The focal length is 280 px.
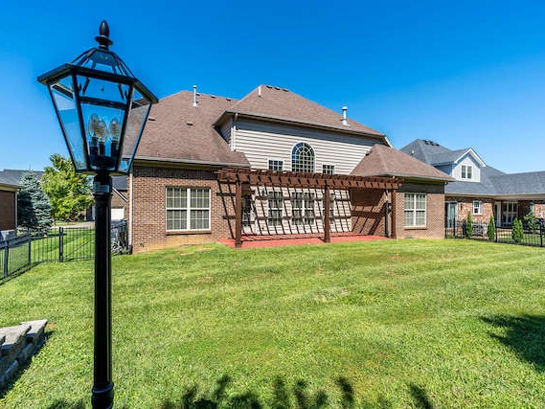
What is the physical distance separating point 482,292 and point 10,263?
42.3 feet

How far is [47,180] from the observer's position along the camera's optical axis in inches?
1286

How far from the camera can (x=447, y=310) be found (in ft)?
17.9

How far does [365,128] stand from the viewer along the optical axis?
1829cm

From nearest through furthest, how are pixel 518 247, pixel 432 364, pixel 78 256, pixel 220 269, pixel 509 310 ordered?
pixel 432 364
pixel 509 310
pixel 220 269
pixel 78 256
pixel 518 247

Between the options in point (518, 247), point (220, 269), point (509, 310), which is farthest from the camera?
point (518, 247)

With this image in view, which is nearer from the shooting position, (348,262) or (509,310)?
(509,310)

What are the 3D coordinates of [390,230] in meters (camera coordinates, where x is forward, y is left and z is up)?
(15.42, -6.38, -1.40)

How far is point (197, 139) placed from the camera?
46.2ft

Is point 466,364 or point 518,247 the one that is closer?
point 466,364

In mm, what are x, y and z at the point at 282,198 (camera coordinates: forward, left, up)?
(15485, -519, 316)

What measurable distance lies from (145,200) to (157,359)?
8990 mm

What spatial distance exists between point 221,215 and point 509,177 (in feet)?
91.0

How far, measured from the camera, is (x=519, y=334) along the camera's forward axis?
4.50 metres

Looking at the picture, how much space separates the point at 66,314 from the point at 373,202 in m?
14.6

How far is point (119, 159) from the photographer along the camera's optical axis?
219 cm

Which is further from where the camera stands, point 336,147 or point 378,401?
point 336,147

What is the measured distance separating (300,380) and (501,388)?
7.42 feet

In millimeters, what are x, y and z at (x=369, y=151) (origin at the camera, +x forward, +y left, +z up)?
(18073, -6141, 3350)

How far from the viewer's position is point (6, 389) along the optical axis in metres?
3.13

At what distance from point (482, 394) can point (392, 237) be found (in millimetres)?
12522

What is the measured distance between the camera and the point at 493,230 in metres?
16.1

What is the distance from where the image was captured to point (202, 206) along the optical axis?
1288 cm
